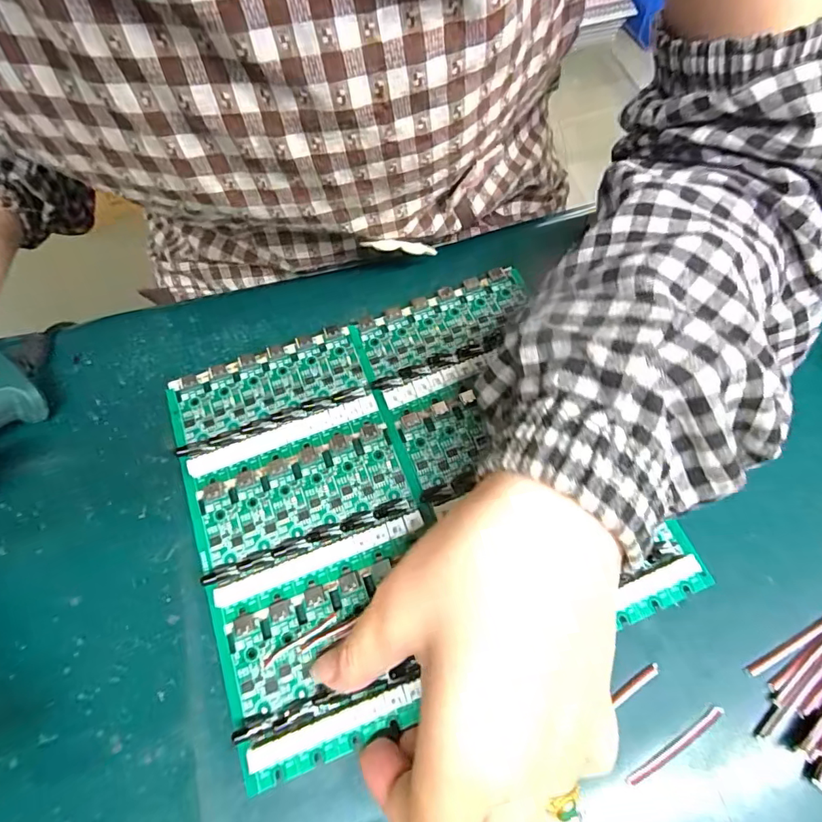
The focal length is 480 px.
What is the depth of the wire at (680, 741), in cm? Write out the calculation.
Edge pixels: (629, 785), (722, 708)
Physical span: about 4.8 cm
Span in pixels = sqrt((722 - 629)^2 + (785 - 708)^2) = 121 px
Depth = focal length * physical span / span in pixels = 480 * 4.8 / 121 = 19.0 cm
